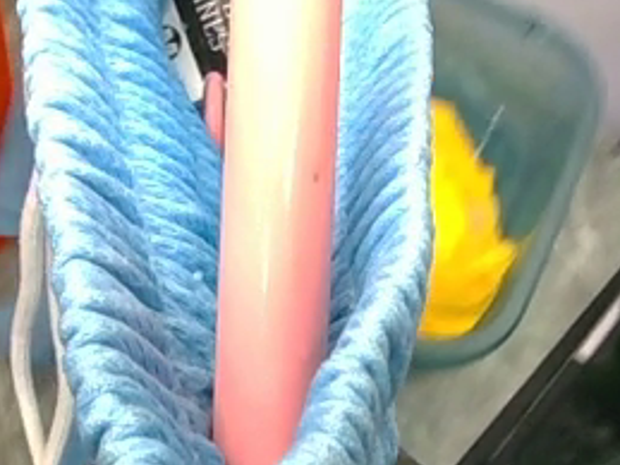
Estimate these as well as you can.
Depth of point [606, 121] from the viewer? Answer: 846 millimeters.
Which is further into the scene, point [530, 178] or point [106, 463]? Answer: Point [530, 178].
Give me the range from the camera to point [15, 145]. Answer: 504 millimeters.
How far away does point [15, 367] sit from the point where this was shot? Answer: 552 millimeters.
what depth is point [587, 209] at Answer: 773 millimeters.
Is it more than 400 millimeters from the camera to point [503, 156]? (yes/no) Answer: Yes.
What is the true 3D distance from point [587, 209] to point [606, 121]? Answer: 115 millimeters.
